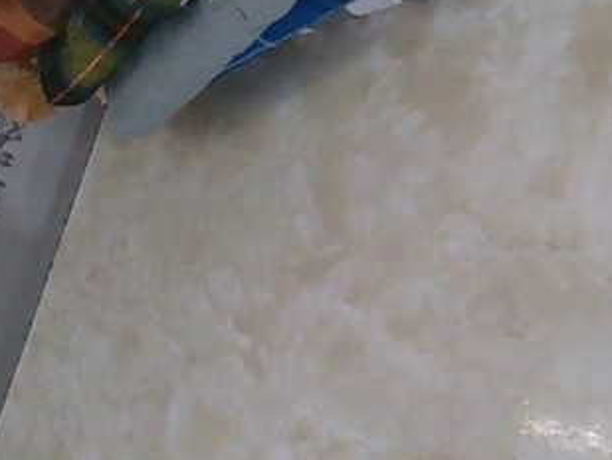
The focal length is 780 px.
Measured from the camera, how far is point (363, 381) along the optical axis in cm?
41.2

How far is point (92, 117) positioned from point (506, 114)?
1.543ft

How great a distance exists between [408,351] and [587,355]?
0.100m

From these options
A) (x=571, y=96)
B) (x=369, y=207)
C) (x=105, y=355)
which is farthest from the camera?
(x=105, y=355)

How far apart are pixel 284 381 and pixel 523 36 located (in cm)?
23.4

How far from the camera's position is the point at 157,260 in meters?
0.595

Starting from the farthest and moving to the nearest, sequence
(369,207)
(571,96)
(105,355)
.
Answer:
(105,355)
(369,207)
(571,96)

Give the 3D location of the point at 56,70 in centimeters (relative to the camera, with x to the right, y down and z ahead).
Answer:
(-16.2, -10.4, 54.1)

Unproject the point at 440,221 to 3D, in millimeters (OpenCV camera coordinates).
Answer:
(71, -5, 406)

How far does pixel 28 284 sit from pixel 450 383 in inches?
20.74

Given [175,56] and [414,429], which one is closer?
[414,429]

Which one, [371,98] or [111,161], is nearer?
[371,98]

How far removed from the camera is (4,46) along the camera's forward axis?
52.7cm

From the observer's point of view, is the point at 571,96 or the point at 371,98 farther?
the point at 371,98

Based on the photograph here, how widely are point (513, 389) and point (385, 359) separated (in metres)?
0.081

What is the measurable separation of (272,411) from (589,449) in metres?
0.201

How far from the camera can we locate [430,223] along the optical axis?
1.346 ft

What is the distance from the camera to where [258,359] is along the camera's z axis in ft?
1.569

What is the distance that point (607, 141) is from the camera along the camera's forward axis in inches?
13.66

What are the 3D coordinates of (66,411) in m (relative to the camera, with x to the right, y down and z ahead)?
(-0.185, 0.142, 0.627)

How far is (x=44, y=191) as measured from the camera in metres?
0.777

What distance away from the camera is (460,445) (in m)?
0.356

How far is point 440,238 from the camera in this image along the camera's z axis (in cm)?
40.2
